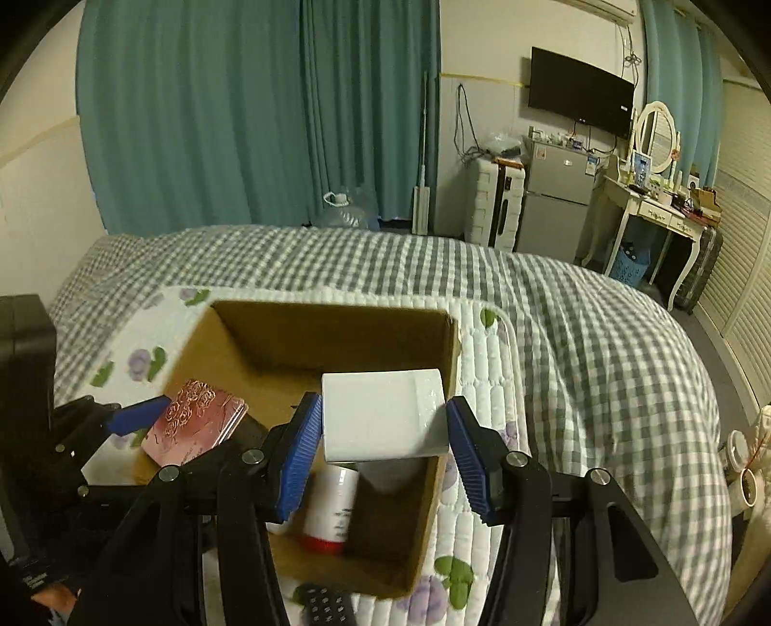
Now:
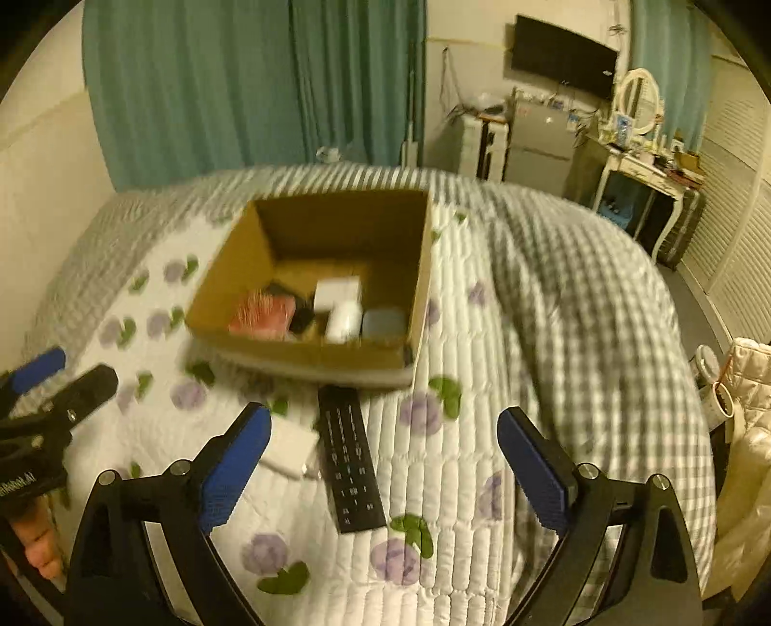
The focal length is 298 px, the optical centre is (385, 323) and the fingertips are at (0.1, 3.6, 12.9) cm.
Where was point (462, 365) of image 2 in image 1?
[478, 548]
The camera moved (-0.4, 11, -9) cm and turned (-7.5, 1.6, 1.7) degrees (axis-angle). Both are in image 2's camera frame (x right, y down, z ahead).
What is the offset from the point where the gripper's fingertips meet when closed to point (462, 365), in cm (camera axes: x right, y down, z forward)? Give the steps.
In image 1: (478, 548)
Lens distortion: too large to triangulate
Depth by eye ~ 29.6 cm
Right of the camera ~ 8.0 cm
Down from the camera ~ 4.3 cm
From the fingertips = (right, down, depth) - fingertips = (8.0, 4.3, 29.6) - (0.1, 3.6, 12.9) = (7.9, 0.7, 16.7) cm
Between the fingers? no
